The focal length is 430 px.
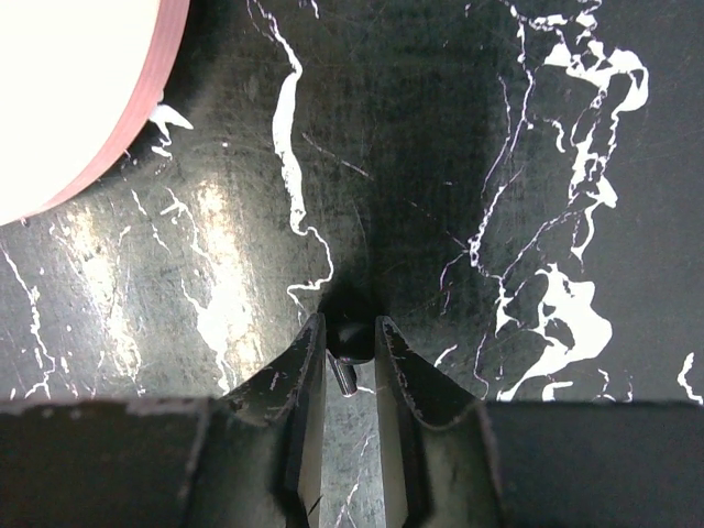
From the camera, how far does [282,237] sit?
14.2cm

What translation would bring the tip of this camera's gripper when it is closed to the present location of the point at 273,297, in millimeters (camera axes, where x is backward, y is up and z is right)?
(-1, 9, -27)

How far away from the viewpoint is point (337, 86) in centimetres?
12.5

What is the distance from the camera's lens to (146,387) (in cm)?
16.8

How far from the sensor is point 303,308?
151 millimetres

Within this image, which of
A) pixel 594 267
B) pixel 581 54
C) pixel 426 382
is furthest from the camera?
pixel 594 267

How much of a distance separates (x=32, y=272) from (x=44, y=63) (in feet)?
0.277

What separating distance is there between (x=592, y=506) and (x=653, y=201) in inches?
5.22

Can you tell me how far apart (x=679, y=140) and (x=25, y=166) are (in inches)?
7.08

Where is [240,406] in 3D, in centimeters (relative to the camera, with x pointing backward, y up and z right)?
(-7.4, -2.4, -2.0)

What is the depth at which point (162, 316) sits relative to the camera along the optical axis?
6.13 inches

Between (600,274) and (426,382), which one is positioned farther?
(600,274)

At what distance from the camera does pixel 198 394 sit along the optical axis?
0.167 meters

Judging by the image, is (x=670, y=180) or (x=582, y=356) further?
(x=582, y=356)

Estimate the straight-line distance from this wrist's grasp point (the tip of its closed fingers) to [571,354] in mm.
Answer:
79

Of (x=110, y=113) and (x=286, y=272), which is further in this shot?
(x=286, y=272)

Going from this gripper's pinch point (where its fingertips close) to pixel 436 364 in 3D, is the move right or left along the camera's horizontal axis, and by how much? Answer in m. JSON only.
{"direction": "right", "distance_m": 0.031}

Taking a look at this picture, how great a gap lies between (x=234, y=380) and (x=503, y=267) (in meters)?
0.106

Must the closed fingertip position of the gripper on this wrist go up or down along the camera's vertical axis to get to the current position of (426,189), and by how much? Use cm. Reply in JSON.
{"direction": "up", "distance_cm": 4.4}

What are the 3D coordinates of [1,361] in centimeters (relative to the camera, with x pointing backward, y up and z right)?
(-16.7, -3.6, -13.9)

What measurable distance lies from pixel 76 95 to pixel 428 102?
0.091 m

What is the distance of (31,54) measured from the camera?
9.8cm

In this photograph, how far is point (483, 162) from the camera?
5.13 inches

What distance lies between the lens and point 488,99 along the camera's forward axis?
0.124m

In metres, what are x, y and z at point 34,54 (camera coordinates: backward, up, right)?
(-0.098, 0.049, -0.074)

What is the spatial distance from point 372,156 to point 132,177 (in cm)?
7.7

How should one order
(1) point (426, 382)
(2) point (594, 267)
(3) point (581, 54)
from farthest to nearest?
(2) point (594, 267)
(3) point (581, 54)
(1) point (426, 382)
